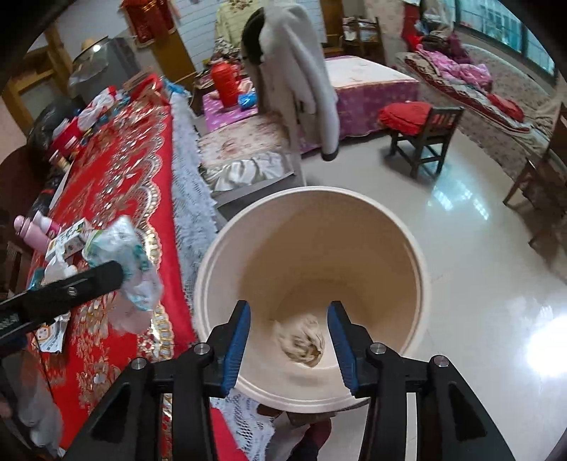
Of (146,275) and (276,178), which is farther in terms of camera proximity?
(276,178)

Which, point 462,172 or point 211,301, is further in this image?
point 462,172

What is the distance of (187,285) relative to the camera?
248 millimetres

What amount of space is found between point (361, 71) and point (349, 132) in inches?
21.97

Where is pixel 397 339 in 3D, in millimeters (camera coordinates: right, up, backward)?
(128, -99, -212)

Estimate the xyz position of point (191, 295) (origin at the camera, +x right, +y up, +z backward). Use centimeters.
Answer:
(-11.3, -5.2, -24.4)

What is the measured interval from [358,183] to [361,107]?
54.8 centimetres

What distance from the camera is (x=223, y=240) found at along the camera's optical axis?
0.278 metres

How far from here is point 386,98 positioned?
1.094 metres

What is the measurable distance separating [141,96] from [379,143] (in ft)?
4.775

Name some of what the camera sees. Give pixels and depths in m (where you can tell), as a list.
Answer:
- crumpled paper ball (301, 342)
- red tablecloth (117, 177): 0.375 m
- open cream bucket (415, 248): 0.213 m

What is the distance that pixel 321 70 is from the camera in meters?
0.452

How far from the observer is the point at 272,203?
292 mm

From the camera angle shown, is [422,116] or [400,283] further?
[422,116]

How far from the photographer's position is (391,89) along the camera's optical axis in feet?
3.414

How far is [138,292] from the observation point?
120 mm

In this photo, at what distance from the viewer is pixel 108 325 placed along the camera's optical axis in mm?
196

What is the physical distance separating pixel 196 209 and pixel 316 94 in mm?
452
